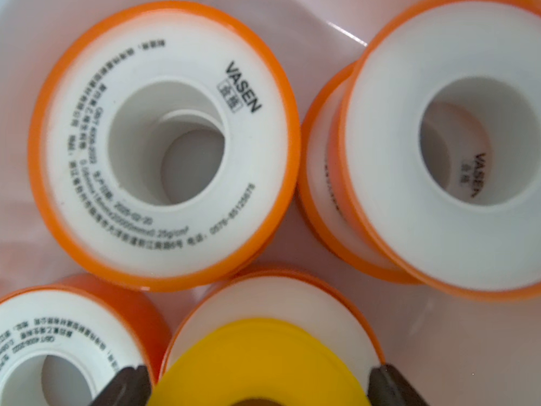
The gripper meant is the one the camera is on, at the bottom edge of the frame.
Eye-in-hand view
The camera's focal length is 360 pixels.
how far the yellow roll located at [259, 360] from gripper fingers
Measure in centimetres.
2 centimetres
